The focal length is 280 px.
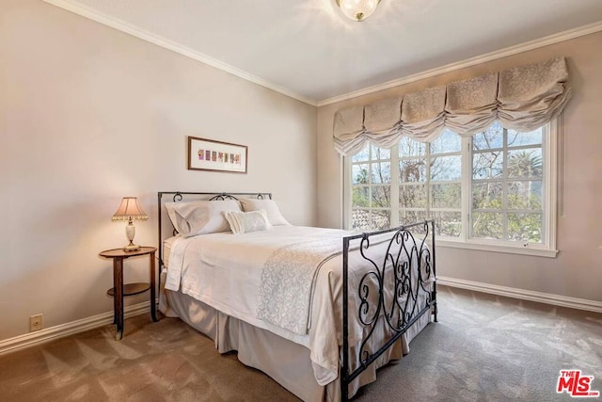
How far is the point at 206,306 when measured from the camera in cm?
230

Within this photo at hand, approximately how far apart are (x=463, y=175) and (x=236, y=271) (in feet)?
9.93

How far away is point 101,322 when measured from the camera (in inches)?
99.0

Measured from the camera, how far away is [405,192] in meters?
4.00

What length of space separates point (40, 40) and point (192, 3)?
122 cm

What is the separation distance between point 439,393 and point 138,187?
2.92 metres

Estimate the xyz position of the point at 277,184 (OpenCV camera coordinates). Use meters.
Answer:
(-0.34, -0.24, 4.21)

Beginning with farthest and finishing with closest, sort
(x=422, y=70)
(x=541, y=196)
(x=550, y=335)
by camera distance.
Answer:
(x=422, y=70)
(x=541, y=196)
(x=550, y=335)

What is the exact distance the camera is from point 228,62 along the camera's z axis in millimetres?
3418

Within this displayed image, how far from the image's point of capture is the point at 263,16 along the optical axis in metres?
2.55

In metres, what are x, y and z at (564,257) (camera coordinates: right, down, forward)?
(2.70, 0.58, 2.89)

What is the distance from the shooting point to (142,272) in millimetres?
2836

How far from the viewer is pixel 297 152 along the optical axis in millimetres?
4527

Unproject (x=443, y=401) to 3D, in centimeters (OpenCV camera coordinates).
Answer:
(79, 111, 156)

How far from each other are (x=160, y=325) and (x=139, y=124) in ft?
6.23

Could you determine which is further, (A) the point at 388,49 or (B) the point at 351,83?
(B) the point at 351,83

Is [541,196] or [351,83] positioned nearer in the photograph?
[541,196]

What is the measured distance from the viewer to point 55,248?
230 cm

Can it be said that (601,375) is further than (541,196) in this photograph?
No

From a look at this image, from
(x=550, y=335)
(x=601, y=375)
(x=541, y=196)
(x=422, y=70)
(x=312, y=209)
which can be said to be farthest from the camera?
(x=312, y=209)

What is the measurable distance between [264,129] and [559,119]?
336cm

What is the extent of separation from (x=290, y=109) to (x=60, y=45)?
109 inches

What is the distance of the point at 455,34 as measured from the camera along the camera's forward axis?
2.86 meters
